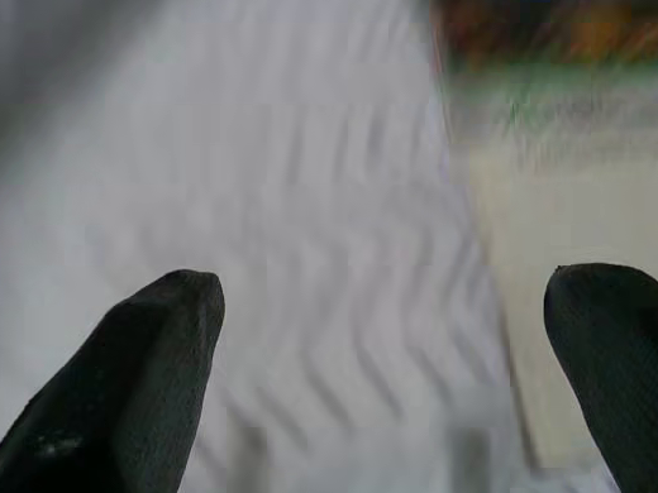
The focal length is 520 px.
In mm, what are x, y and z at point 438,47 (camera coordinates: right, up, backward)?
(56, 103, -261)

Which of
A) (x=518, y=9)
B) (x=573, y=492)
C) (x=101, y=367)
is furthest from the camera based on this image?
(x=518, y=9)

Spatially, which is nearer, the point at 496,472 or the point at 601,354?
the point at 601,354

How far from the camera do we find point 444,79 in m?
0.251

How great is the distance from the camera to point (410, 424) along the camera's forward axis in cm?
18.8

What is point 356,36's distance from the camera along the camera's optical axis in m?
0.266

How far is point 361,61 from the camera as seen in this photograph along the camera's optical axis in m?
0.258

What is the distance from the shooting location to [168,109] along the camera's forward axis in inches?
9.61

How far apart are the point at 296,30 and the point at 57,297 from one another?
0.566 feet

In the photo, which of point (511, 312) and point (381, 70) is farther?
point (381, 70)

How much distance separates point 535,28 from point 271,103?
0.145m

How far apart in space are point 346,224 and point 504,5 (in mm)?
159

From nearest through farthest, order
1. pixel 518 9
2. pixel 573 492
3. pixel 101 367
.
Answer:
pixel 101 367 → pixel 573 492 → pixel 518 9

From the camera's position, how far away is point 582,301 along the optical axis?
86mm

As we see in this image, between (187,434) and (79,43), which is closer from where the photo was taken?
(187,434)

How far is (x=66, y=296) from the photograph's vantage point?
203 millimetres

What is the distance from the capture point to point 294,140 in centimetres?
23.6

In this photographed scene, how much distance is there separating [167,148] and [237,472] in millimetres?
140

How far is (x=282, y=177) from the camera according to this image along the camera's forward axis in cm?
22.8

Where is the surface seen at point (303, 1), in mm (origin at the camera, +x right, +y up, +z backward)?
(-14, 134, -278)

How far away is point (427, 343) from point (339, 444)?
0.050 metres

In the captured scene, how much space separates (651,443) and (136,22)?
0.285 metres

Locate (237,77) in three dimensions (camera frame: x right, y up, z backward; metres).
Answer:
(-0.045, 0.083, -0.254)
